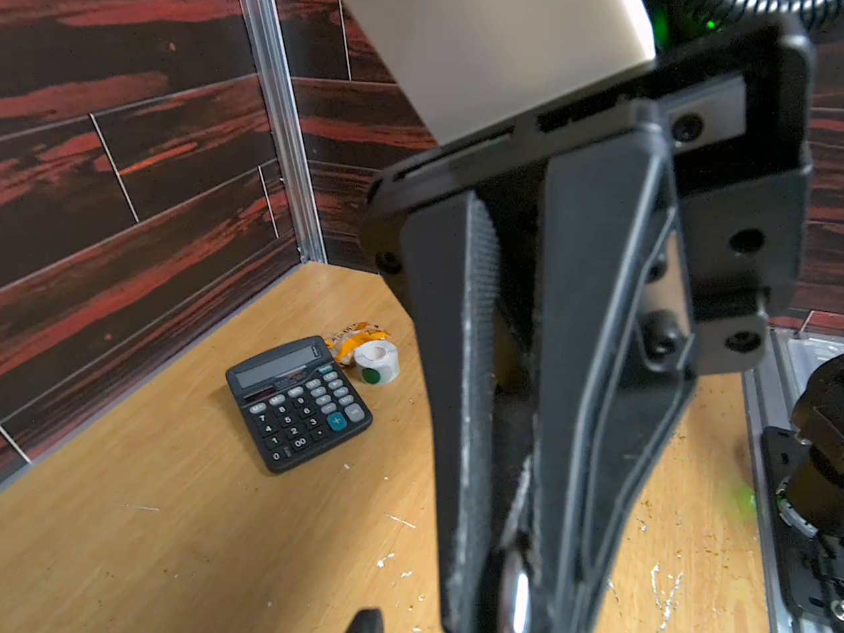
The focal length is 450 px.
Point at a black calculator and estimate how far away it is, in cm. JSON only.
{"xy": [298, 400], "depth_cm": 50.2}
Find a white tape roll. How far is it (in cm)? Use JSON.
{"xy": [377, 353], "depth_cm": 55.4}
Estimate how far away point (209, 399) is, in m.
0.541
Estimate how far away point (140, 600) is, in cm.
36.6
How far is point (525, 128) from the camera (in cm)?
9.5
